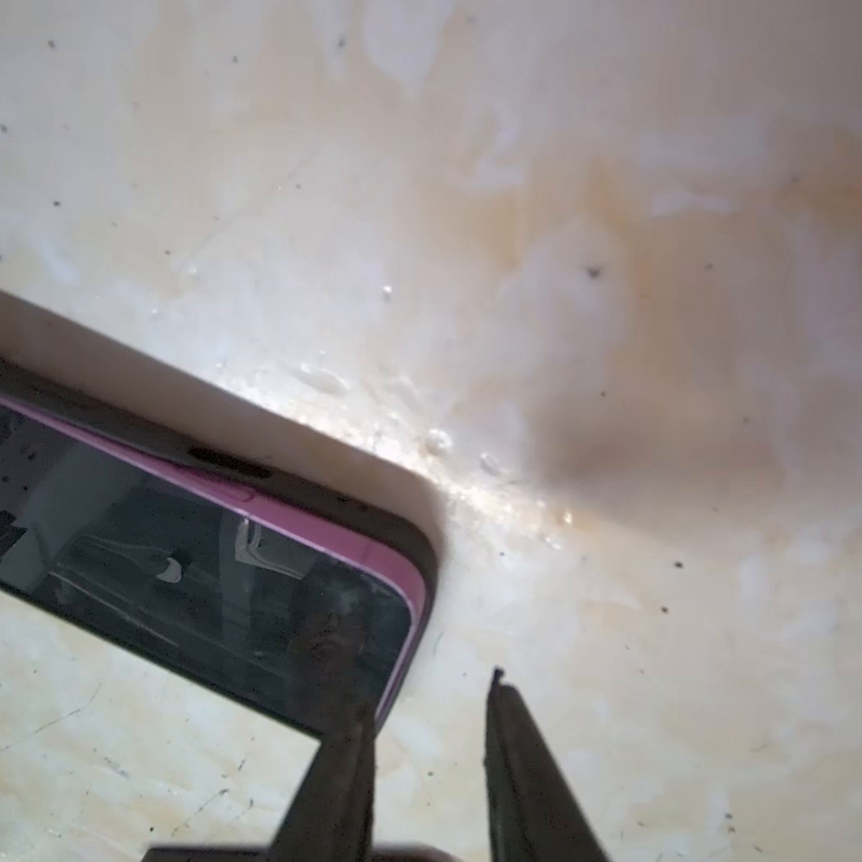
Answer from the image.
Prompt: What advance is still needed to bring the fingertips level with the phone at pixel (122, 525), in metres?
Response: 0.05 meters

Prompt: Say the move that gets the fingers lined up with the phone at pixel (122, 525). Use metres.
Response: 0.08 meters to the left / 0.00 meters up

